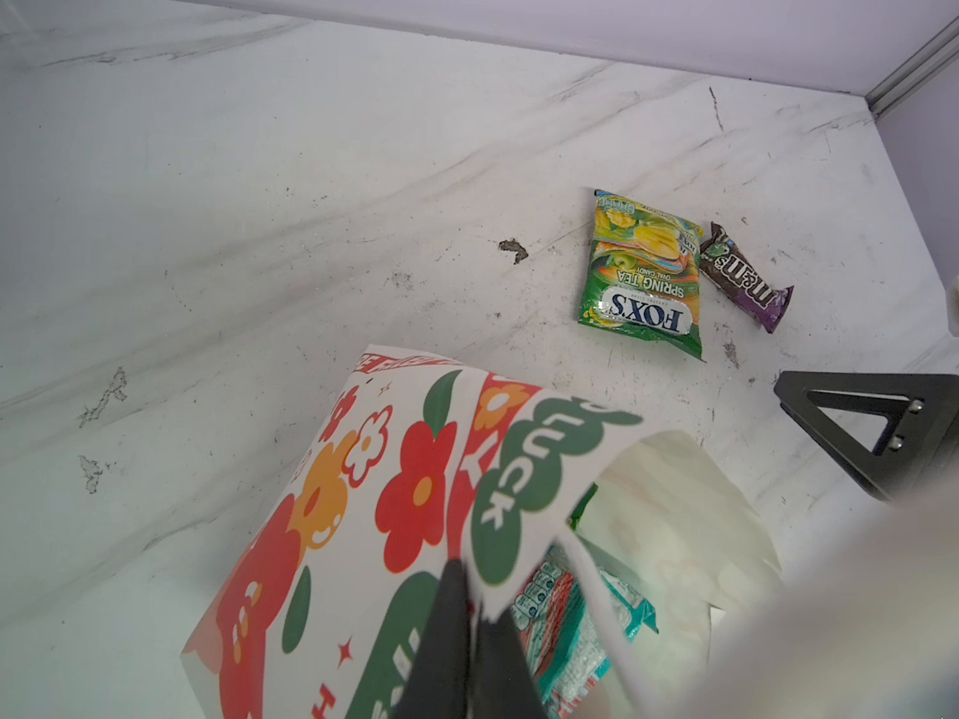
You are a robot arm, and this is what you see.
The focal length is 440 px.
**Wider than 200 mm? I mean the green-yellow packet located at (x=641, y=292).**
nope

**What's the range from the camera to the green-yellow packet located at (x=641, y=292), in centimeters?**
44.2 cm

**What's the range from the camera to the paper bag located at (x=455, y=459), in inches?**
4.7 in

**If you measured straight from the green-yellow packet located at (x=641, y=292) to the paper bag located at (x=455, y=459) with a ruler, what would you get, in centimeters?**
37.4 cm

